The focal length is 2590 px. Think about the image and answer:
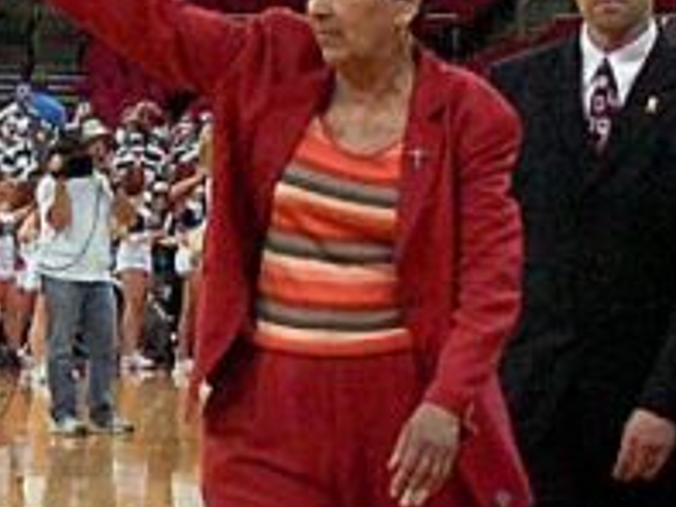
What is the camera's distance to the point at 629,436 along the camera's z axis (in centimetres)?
426

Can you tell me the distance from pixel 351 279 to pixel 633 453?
73 cm

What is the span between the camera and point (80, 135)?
14.1m

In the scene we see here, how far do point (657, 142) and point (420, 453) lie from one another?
39.0 inches

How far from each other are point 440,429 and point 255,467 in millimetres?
314

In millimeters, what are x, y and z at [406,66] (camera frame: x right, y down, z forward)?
(101, -276, 3862)

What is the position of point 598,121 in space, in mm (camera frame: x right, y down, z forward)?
(439, -222, 4413)

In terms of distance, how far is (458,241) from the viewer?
378cm

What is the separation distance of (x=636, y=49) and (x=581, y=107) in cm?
14

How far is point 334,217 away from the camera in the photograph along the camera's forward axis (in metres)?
3.77

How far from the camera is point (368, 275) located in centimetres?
377

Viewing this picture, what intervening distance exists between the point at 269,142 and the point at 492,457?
56cm

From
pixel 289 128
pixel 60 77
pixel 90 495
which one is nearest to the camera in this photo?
pixel 289 128

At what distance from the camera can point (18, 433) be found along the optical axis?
13.1 metres

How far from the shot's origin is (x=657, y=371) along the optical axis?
429 centimetres

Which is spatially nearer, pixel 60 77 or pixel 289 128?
pixel 289 128

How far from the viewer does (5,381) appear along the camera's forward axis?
56.2ft

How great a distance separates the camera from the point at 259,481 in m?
3.76

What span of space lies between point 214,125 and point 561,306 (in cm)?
83

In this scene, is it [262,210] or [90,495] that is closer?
[262,210]

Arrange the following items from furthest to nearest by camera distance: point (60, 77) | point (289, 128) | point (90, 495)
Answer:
point (60, 77) > point (90, 495) > point (289, 128)

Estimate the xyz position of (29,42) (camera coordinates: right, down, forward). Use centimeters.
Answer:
(-307, -210, 2580)
